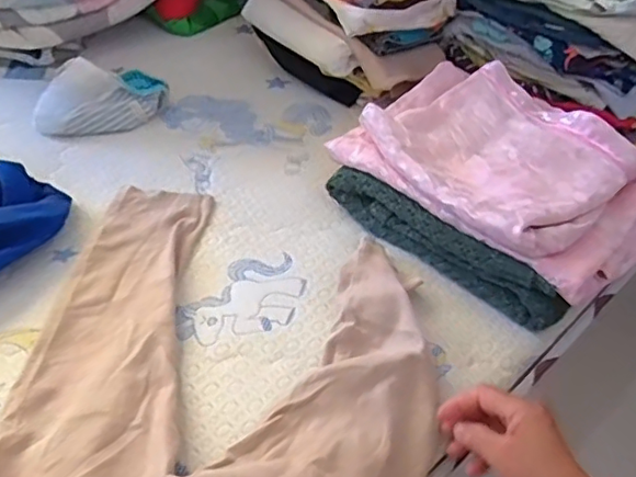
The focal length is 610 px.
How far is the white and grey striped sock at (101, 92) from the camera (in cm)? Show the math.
Edge pixels: (38, 98), (167, 98)
Actual size ≈ 16.2 cm
Apparent size = 167 − 38 = 129 px
Distance = focal length × actual size / apparent size = 610 × 16.2 / 129 = 76.6 cm
